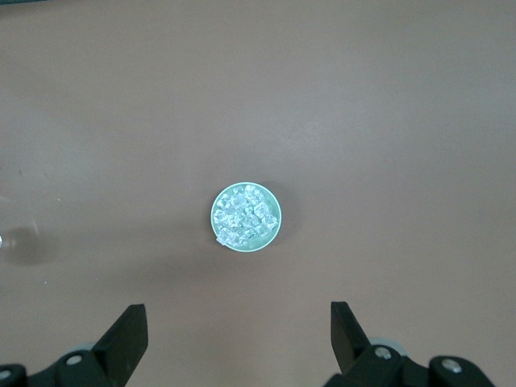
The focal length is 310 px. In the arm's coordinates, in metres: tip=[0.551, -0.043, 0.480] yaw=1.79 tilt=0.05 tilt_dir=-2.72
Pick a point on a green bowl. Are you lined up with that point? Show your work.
Green bowl: at (256, 243)
Going straight down, the gripper lands at: (254, 208)
Offset right in the image ~ 0.004 m
Offset up in the image ~ -0.068 m
Image right, in the arm's axes = (cos(yaw), sin(yaw)) = (cos(1.79), sin(1.79)) = (-0.217, 0.976)
Image up, in the arm's axes = (-sin(yaw), cos(yaw)) = (-0.976, -0.217)
Move = offset right * image right + offset up * image up = 0.004 * (-0.217, 0.976) + (-0.068) * (-0.976, -0.217) = (0.066, 0.019) m
New position = tip + move = (0.551, -0.043) + (0.066, 0.019) = (0.617, -0.024) m
Length of the move = sqrt(0.066**2 + 0.019**2) = 0.069 m
Lined up (within 0.02 m)? 0.069 >= 0.02, so no
